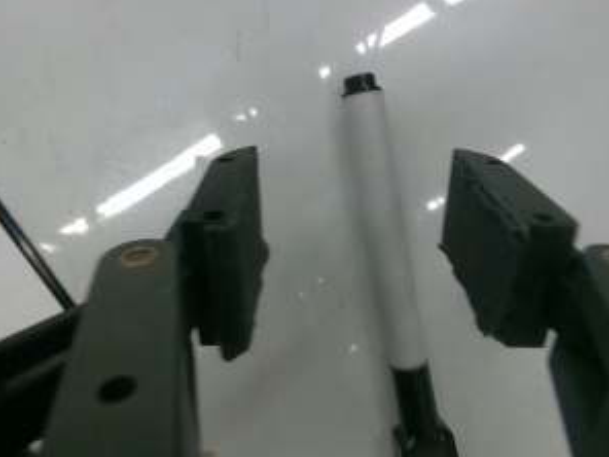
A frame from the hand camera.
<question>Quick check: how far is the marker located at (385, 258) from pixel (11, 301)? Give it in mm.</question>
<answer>252 mm.</answer>
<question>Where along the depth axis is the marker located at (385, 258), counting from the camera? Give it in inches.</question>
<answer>4.7 in.</answer>
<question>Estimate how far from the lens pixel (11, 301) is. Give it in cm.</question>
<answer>27.4 cm.</answer>
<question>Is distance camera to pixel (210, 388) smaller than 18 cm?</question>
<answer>Yes.</answer>
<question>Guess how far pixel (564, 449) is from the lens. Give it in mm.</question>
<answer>133 mm.</answer>
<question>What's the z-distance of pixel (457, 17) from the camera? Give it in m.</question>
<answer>0.116 m.</answer>
